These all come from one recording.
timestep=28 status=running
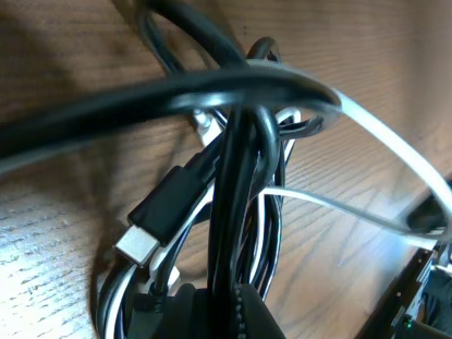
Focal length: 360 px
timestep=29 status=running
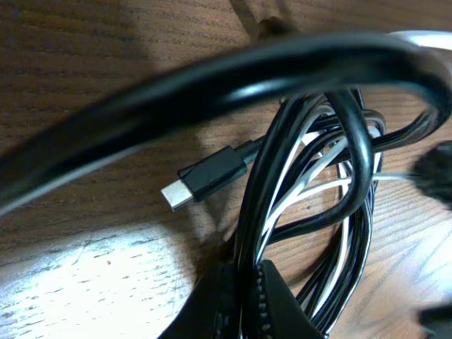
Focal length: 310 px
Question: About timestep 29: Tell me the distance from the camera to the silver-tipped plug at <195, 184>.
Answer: 11 cm.

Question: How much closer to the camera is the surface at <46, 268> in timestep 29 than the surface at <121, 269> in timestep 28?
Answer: 4 cm.

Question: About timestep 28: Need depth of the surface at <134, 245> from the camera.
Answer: 12 cm.

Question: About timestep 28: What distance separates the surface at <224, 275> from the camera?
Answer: 8 cm.

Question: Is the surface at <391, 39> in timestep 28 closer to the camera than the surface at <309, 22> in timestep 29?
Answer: No.

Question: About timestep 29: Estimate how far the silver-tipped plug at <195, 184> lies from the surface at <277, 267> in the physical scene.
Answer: 7 cm.

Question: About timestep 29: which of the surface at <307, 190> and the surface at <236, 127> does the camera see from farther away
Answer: The surface at <307, 190>.

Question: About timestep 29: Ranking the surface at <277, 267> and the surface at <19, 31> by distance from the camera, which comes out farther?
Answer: The surface at <277, 267>.

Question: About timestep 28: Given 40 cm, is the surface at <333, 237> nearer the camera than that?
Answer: Yes.

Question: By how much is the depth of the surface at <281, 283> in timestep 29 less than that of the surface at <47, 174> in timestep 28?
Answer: 3 cm.

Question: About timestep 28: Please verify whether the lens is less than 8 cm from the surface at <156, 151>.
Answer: No.

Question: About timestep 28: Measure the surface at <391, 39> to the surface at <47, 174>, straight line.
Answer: 30 cm.

